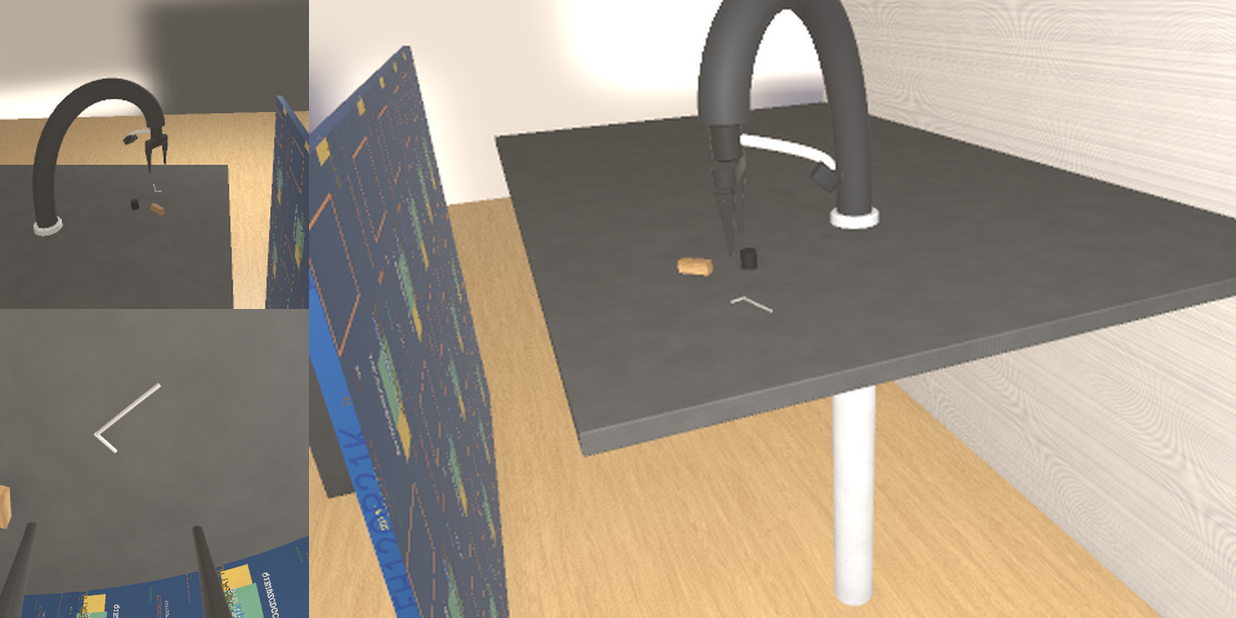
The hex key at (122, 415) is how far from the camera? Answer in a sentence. The estimated depth of the hex key at (122, 415) from the camera is 19.1 centimeters.
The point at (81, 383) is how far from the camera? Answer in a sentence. The estimated depth of the point at (81, 383) from the camera is 17.5 centimeters.
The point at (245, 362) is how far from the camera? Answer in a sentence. The estimated depth of the point at (245, 362) from the camera is 17.4 centimeters.
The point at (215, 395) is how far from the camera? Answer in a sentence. The estimated depth of the point at (215, 395) from the camera is 18.9 centimeters.
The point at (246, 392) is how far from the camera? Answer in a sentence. The estimated depth of the point at (246, 392) from the camera is 18.9 centimeters.
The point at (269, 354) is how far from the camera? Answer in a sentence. The estimated depth of the point at (269, 354) from the camera is 17.0 centimeters.
